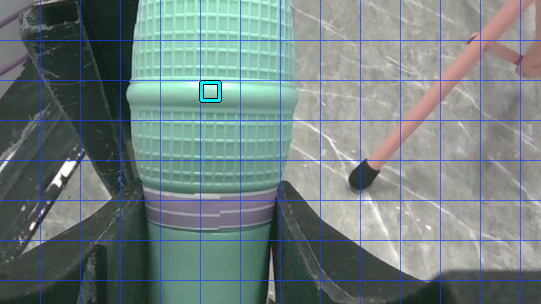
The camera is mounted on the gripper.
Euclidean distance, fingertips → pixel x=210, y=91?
2.0 inches.

